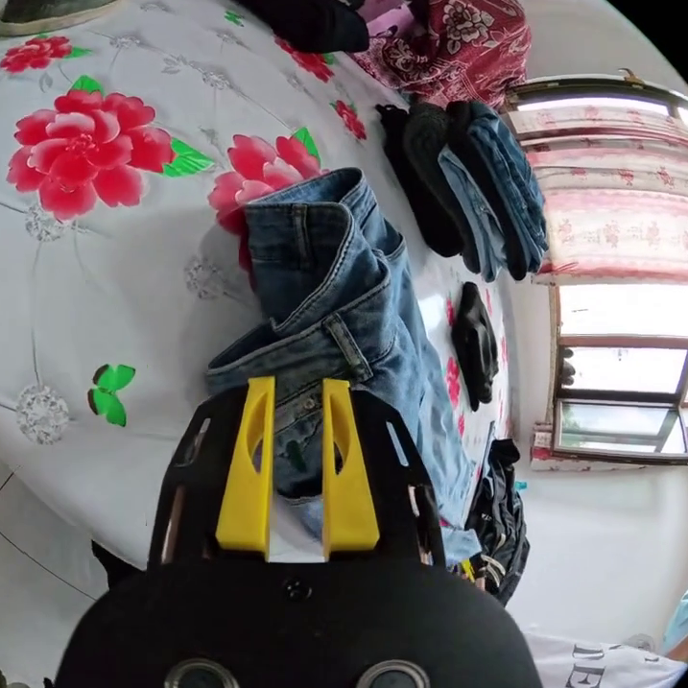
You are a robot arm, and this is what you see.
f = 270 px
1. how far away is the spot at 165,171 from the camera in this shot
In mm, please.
Roughly 165 mm.
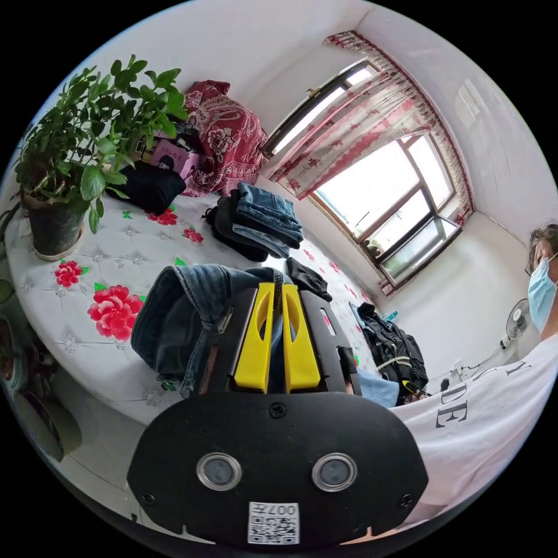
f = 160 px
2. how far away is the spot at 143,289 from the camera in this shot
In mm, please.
Roughly 333 mm.
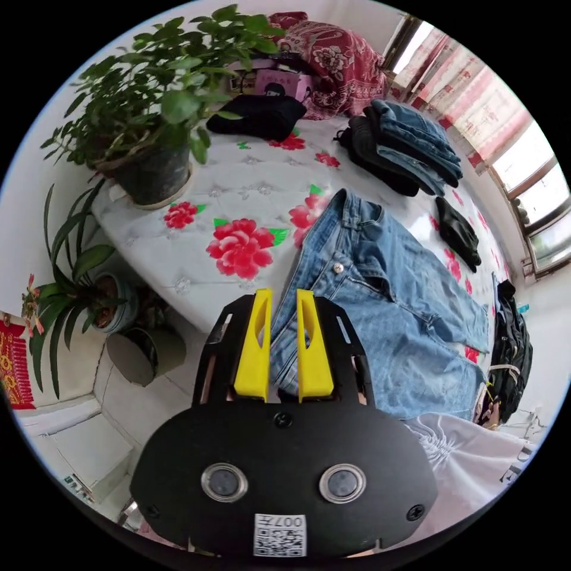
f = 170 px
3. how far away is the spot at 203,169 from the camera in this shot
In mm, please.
Roughly 367 mm.
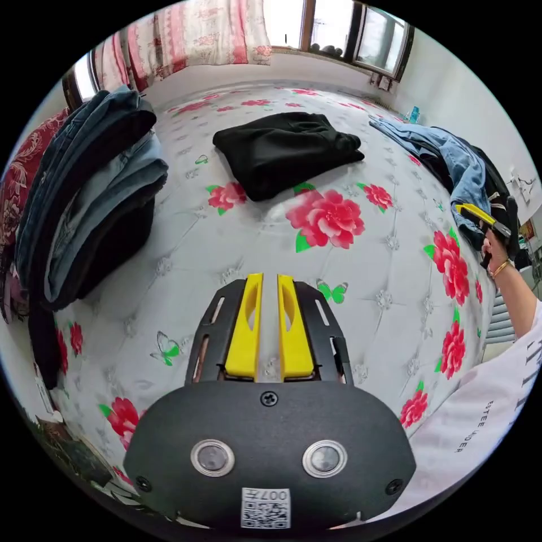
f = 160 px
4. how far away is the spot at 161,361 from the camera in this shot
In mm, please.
Roughly 185 mm.
